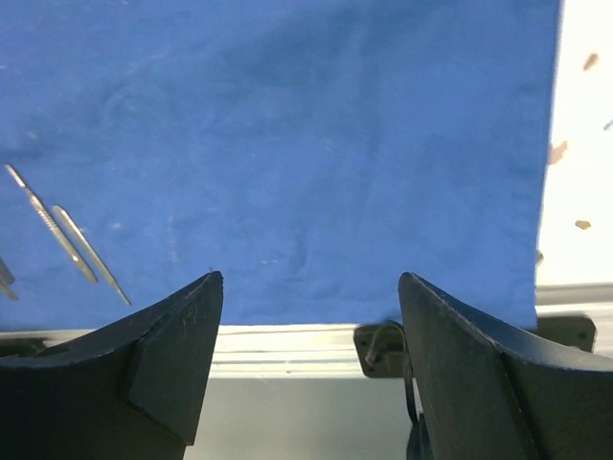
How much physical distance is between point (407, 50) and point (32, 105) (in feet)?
0.876

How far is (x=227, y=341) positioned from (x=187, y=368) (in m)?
0.316

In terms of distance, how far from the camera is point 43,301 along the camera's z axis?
425mm

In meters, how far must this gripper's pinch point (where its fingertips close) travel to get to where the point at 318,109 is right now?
0.136

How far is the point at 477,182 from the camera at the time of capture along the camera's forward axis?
0.251 m

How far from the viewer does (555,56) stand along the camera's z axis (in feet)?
0.664

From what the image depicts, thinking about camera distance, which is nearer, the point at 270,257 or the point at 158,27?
the point at 158,27

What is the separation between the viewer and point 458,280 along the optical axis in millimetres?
298

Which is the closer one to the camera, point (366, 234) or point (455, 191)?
point (455, 191)

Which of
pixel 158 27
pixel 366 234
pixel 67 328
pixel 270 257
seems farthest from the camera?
pixel 67 328

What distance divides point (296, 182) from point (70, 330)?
36.3cm

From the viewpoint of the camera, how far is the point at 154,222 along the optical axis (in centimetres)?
32.5

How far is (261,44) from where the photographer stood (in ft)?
0.728

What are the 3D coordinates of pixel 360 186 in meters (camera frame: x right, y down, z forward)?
(0.033, -0.035, 0.270)

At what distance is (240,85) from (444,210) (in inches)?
6.38

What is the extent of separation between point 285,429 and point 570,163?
43.8cm

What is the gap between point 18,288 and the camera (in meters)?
0.418

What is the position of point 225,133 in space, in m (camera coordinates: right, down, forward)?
(-0.062, -0.071, 0.262)

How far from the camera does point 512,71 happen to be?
20.9 centimetres

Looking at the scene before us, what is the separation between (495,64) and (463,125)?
0.121 ft

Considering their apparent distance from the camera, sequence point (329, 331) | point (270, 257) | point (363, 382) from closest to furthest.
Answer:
point (270, 257)
point (329, 331)
point (363, 382)

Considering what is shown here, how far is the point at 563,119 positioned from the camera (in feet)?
0.738

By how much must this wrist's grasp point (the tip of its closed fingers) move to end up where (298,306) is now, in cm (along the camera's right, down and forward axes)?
(-1.3, 4.7, 20.2)

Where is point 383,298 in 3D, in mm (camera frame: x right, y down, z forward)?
(60, 54, 326)

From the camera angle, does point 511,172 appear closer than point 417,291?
No

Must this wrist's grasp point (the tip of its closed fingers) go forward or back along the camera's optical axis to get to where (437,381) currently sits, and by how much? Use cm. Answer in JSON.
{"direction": "back", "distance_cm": 4.5}

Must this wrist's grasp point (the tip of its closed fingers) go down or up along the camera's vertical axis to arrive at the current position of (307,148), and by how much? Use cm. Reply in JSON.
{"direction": "up", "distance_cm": 7.8}
